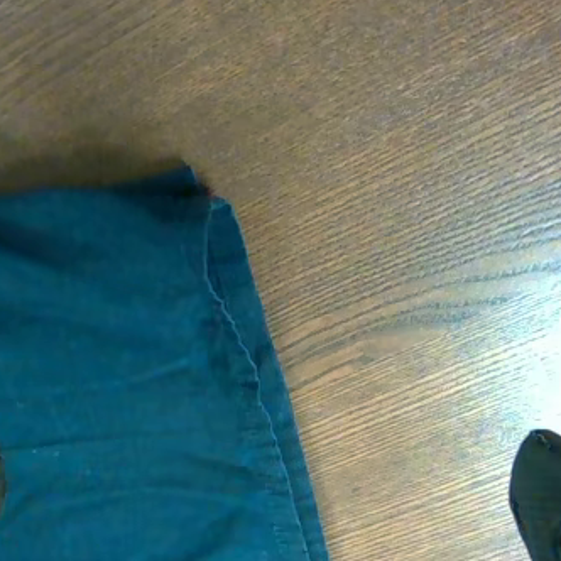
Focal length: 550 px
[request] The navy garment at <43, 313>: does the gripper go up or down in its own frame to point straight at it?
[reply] It's down in the gripper's frame.
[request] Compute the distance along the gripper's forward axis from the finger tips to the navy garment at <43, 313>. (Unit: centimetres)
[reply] Looks like 15.1 centimetres.
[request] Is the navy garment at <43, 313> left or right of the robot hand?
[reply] My answer: left.
